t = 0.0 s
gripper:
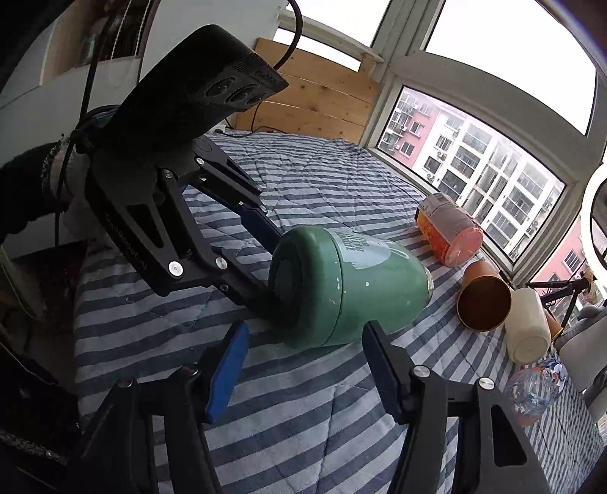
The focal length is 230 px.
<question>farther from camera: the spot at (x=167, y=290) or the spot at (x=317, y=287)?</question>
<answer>The spot at (x=317, y=287).</answer>
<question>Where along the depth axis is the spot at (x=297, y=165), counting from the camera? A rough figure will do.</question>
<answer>~40 cm.</answer>
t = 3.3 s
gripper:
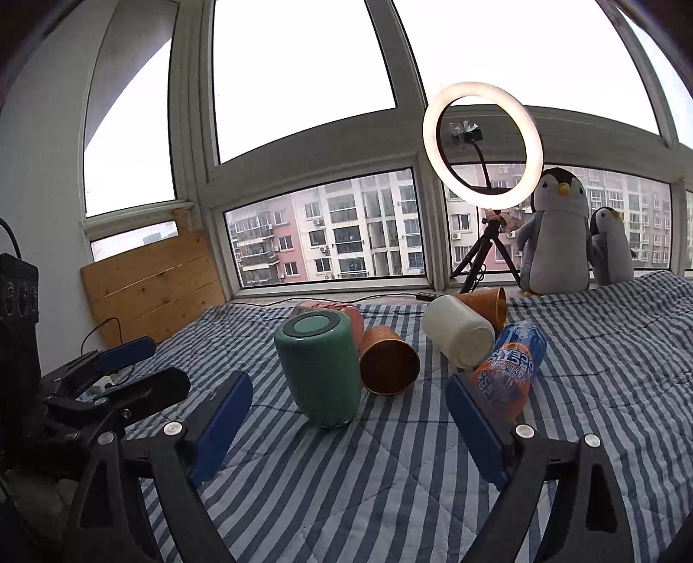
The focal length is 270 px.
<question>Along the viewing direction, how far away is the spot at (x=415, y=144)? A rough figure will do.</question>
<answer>~52 cm.</answer>
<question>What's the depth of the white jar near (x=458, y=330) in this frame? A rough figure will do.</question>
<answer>~30 cm.</answer>
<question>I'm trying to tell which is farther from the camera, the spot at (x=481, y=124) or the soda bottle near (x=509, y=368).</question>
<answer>The spot at (x=481, y=124).</answer>
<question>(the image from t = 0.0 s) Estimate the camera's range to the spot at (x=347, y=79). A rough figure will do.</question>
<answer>~56 cm.</answer>
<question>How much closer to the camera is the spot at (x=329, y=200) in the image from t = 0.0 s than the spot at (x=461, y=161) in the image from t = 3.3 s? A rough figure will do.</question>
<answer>15 cm.</answer>
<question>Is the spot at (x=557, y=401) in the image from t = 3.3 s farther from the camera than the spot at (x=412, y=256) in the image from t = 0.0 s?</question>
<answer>Yes.</answer>
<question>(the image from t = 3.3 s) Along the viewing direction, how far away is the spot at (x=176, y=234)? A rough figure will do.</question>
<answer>~71 cm.</answer>
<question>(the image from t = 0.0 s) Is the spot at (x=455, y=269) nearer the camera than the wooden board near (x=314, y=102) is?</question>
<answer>Yes.</answer>
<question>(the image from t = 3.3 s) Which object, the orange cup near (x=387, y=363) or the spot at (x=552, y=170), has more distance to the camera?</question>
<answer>The spot at (x=552, y=170).</answer>
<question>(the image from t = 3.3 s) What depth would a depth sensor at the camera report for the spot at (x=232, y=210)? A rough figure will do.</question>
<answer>~82 cm.</answer>
